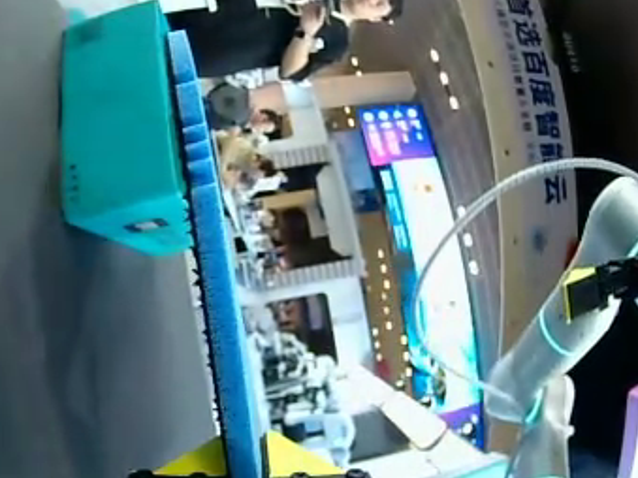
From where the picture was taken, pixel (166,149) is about 403 millimeters away.
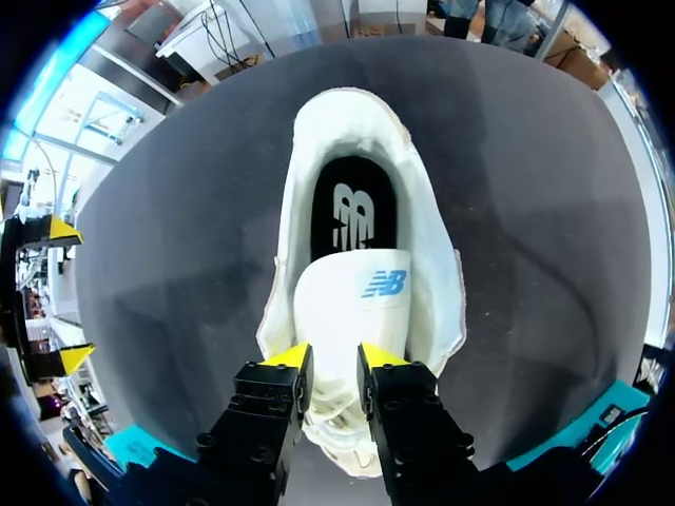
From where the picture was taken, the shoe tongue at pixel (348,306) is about 108 millimeters away.
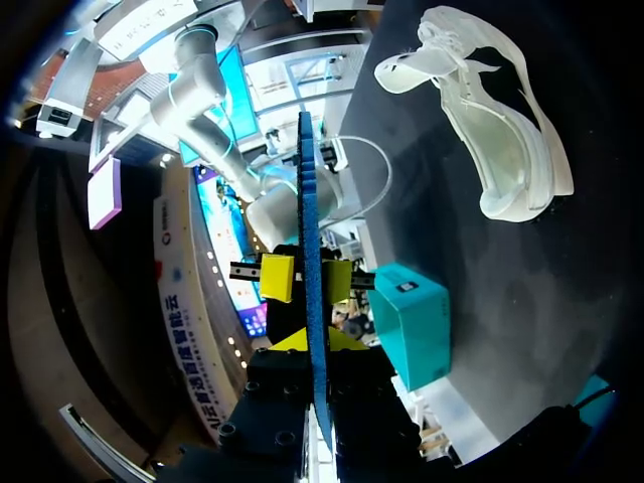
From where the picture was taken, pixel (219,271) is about 6396 millimeters away.
